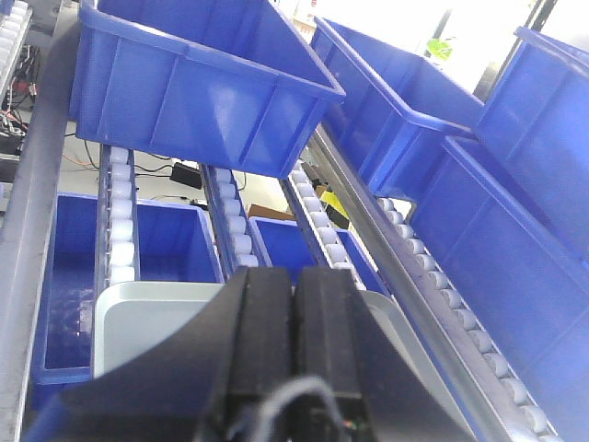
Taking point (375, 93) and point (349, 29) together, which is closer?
point (375, 93)

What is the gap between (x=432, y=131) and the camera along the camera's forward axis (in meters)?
0.718

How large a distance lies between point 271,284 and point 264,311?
0.037ft

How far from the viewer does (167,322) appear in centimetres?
44.0

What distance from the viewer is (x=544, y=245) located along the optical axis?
21.82 inches

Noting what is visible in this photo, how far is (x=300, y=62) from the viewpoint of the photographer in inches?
29.93

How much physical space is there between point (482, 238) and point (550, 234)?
10.2cm

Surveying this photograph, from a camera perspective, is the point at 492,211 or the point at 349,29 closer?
the point at 492,211

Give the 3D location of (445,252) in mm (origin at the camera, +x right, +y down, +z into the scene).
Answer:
(251, 81, 711)

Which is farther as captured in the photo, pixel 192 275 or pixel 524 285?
pixel 192 275

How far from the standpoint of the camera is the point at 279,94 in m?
0.621

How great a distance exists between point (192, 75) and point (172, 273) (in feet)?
2.577

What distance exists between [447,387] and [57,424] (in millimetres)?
571

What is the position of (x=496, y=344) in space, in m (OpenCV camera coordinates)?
(0.278, 0.189, 0.601)

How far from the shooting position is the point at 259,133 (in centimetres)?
66.2

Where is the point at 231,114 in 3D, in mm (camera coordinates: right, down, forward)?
(-71, -117, 619)

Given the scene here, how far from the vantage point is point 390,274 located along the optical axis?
2.194ft

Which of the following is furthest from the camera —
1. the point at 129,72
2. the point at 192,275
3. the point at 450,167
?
the point at 192,275

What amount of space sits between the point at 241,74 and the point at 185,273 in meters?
0.768

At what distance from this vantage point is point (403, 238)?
28.38 inches

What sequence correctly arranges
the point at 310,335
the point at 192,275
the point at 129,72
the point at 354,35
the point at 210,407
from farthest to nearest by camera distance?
1. the point at 192,275
2. the point at 354,35
3. the point at 129,72
4. the point at 310,335
5. the point at 210,407

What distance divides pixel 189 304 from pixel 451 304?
1.203 ft

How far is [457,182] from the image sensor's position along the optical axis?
0.698 meters
